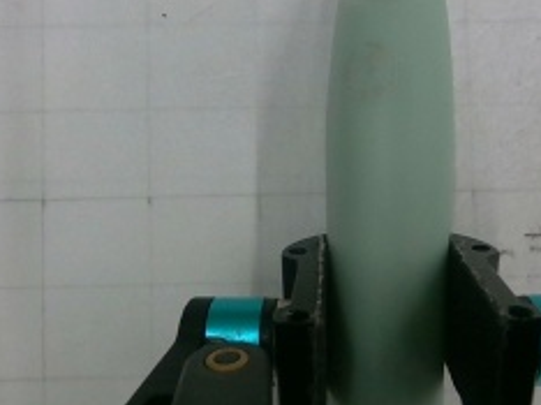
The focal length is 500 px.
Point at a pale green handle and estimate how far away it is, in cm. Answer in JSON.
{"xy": [389, 123], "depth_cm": 8.1}
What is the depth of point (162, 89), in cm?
11.0
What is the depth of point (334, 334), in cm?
8.5
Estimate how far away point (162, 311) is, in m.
0.11
